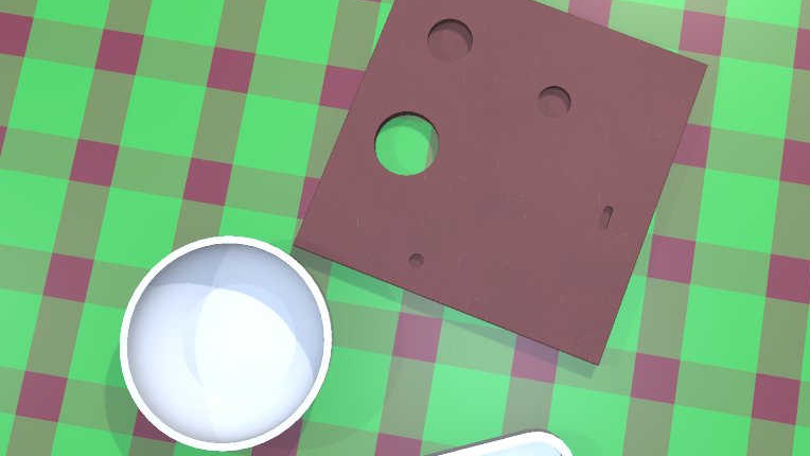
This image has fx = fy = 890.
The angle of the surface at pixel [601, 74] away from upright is 90°.
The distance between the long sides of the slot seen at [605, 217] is 0.5 centimeters.
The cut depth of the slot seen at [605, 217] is 0.3 centimeters.
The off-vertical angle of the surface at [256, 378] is 90°.
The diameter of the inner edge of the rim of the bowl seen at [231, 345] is 9.3 centimeters.
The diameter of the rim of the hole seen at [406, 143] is 3.3 centimeters.
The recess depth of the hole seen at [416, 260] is 0.3 centimeters.
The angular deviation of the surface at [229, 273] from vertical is 58°.
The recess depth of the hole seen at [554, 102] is 0.5 centimeters.
